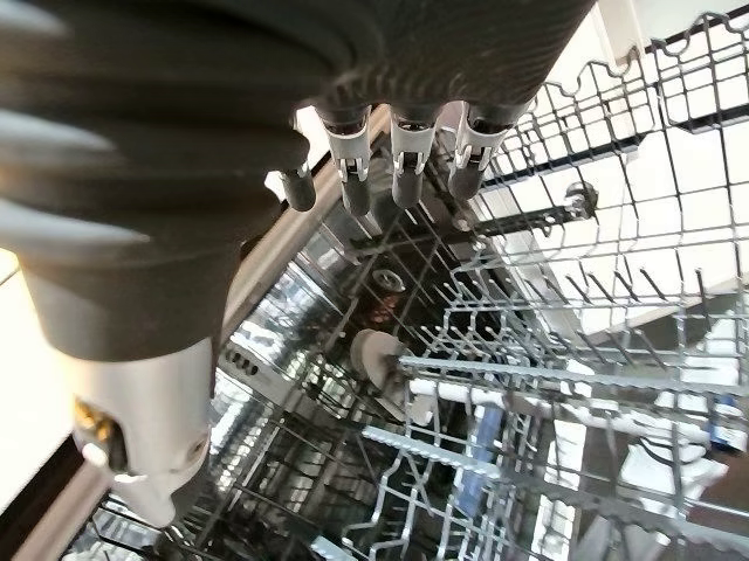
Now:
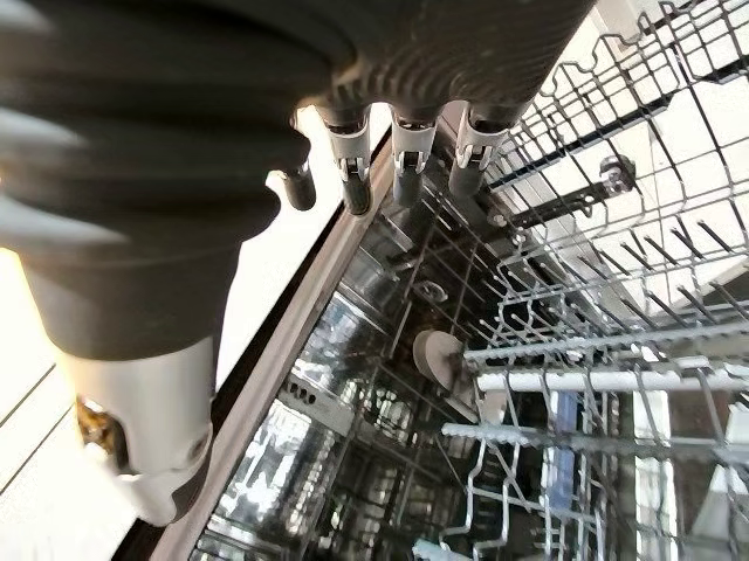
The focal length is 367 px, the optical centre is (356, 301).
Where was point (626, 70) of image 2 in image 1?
[607, 102]
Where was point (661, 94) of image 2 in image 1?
[635, 132]
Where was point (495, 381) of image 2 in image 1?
[426, 387]
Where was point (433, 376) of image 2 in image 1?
[367, 376]
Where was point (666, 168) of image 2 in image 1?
[626, 204]
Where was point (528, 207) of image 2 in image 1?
[492, 217]
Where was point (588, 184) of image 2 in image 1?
[551, 205]
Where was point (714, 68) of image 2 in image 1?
[690, 117]
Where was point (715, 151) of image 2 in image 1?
[675, 196]
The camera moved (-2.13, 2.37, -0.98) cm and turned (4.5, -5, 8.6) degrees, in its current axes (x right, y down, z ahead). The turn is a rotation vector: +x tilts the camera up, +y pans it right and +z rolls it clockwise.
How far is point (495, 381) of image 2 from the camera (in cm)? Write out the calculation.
In image 1: (426, 387)
Lens distortion: small
Without the rotation = (426, 387) rotated by (-4.5, 5, -8.6) degrees = (477, 406)
Shift in y = 406 − 381 = 25 px
Pixels from centre = 406 − 301 = 105 px
Depth = (focal length × move down − pixels from centre × move ahead) / shift = (367 × 2.37 − 105 × (-0.98)) / 25 = (869.79 − (-102.9)) / 25 = 972.69 / 25 = 38.9 cm
